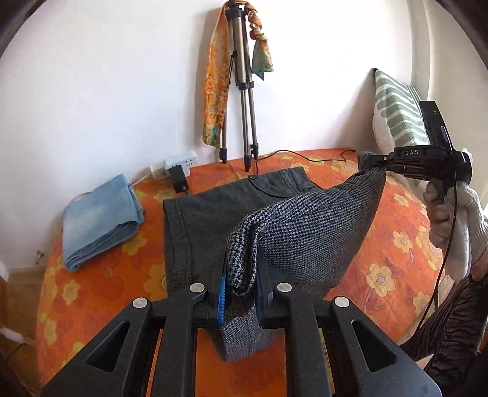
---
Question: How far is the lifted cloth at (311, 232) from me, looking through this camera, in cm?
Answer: 12.0

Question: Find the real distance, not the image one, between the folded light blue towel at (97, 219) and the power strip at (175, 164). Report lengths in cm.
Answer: 25.4

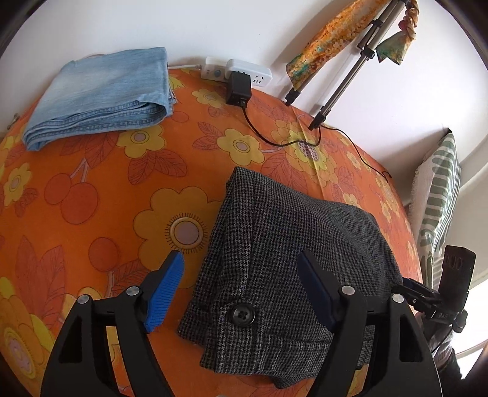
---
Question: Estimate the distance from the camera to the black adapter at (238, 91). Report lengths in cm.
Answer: 28.2

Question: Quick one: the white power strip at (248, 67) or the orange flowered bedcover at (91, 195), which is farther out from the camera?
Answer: white power strip

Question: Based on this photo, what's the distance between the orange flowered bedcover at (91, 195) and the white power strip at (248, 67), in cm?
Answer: 33.9

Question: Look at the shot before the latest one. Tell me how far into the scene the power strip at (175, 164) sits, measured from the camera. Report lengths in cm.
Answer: 48.1

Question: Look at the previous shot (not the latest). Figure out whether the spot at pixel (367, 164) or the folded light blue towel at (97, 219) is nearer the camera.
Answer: spot at pixel (367, 164)

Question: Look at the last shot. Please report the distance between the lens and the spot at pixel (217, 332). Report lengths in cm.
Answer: 9.9

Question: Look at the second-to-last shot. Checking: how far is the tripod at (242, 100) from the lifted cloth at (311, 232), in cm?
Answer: 41.5

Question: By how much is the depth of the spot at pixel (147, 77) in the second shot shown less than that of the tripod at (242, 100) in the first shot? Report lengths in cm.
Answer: 22.2

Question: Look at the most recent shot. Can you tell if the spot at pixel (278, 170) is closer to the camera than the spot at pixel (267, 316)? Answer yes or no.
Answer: No.

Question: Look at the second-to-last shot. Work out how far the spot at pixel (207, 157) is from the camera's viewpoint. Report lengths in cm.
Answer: 58.2

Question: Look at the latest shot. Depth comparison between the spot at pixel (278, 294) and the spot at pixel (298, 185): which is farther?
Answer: spot at pixel (298, 185)

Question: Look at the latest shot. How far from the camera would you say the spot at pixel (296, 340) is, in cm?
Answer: 10.9

